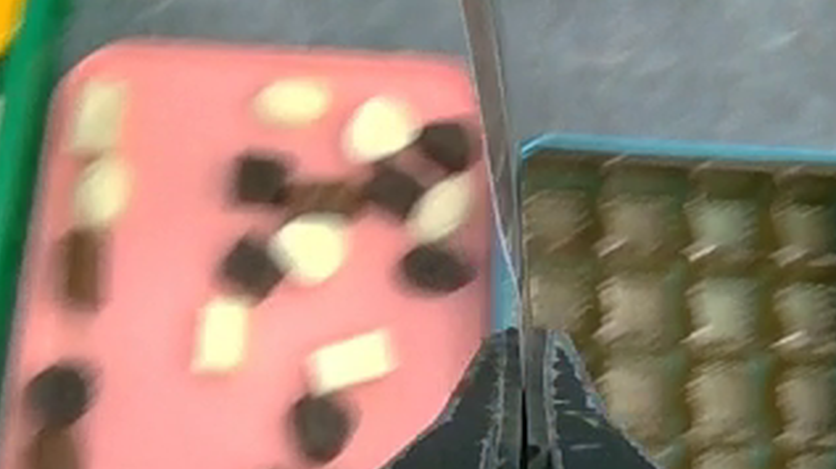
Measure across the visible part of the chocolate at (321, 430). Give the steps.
Physical span ≈ 3.0 cm
Edges: (321, 396), (321, 462)
Span in pixels = 462 − 396 = 66 px
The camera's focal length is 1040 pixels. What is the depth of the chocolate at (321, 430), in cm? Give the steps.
Distance = focal length × physical span / span in pixels = 1040 × 3.0 / 66 = 47.3 cm
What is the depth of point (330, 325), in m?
0.505
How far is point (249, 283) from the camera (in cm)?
50.0
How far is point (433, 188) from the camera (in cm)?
52.2
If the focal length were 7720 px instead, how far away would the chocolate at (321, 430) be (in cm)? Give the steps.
Distance = focal length × physical span / span in pixels = 7720 × 3.0 / 66 = 350.9 cm
